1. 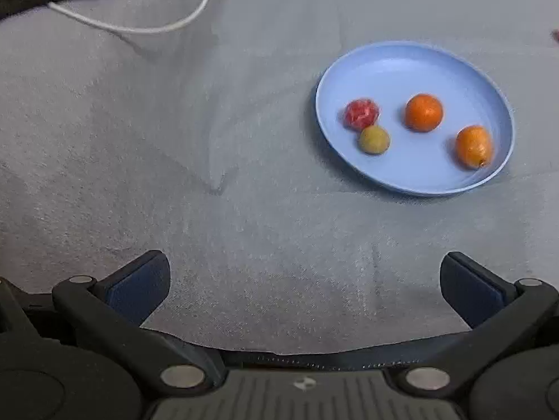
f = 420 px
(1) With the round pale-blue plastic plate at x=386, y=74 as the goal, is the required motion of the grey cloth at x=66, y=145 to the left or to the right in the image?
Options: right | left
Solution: right
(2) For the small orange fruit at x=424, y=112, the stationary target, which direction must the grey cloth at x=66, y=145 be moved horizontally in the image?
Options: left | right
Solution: right
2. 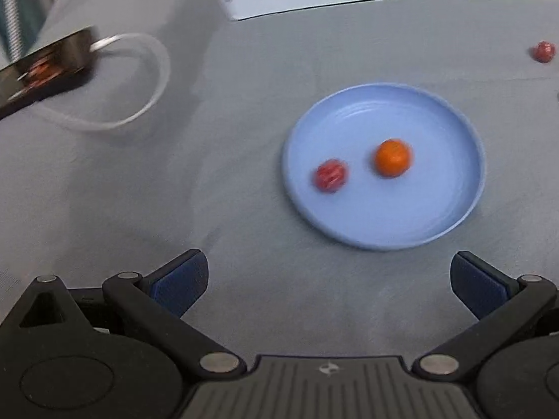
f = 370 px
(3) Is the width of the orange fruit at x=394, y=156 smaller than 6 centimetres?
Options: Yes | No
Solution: Yes
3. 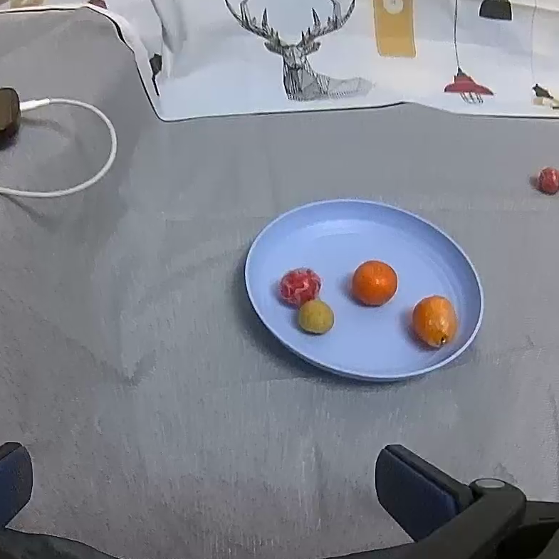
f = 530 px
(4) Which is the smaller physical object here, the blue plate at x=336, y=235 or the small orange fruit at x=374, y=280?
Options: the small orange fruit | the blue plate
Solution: the small orange fruit
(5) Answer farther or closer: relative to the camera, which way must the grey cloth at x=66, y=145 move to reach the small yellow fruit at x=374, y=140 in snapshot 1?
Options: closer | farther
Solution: farther
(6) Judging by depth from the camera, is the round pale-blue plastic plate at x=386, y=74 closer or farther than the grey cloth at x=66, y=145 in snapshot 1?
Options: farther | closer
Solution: farther
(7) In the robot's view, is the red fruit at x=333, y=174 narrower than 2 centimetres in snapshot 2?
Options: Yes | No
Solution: No
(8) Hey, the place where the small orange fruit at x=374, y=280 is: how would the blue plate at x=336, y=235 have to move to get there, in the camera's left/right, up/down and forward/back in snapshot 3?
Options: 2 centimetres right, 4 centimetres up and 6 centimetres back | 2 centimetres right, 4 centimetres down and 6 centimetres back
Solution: 2 centimetres right, 4 centimetres down and 6 centimetres back
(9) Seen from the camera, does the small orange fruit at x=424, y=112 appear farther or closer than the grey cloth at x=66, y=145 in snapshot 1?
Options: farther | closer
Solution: farther
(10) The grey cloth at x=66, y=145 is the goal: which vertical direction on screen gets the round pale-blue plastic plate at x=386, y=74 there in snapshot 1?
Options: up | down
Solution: down
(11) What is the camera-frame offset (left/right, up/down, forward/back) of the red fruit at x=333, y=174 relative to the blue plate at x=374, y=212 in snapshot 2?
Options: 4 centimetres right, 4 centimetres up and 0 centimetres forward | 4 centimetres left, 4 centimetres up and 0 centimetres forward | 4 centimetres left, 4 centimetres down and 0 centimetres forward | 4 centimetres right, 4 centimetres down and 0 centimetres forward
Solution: 4 centimetres left, 4 centimetres up and 0 centimetres forward
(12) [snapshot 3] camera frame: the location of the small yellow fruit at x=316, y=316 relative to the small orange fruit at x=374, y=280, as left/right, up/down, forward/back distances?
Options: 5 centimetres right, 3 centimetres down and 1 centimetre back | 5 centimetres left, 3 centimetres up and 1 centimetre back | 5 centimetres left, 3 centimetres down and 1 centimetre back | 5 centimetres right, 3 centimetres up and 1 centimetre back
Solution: 5 centimetres left, 3 centimetres down and 1 centimetre back
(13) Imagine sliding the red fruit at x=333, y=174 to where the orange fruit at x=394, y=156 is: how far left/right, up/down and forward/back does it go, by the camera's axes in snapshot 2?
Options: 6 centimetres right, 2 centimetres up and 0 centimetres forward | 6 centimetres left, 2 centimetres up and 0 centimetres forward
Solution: 6 centimetres right, 2 centimetres up and 0 centimetres forward
